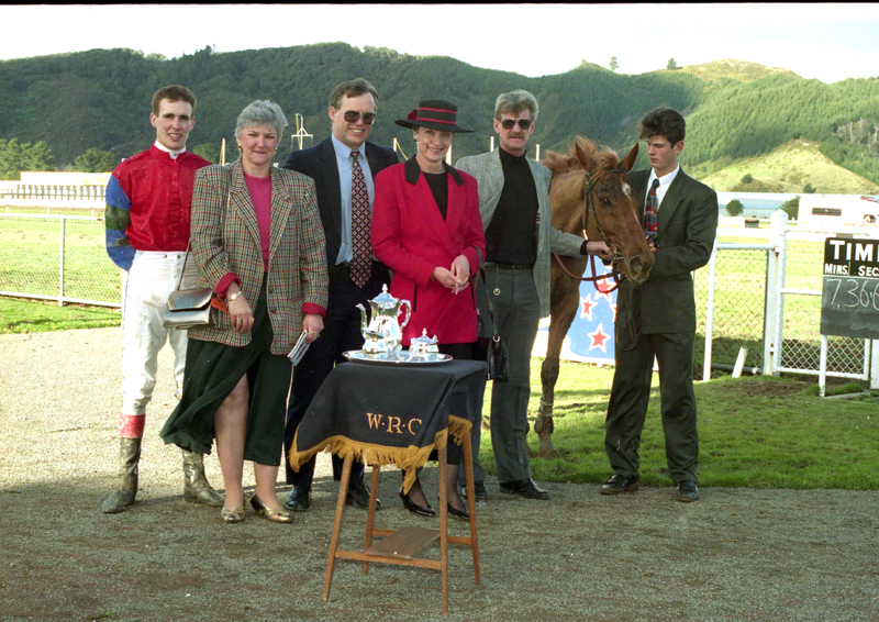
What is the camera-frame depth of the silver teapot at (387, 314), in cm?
391.0
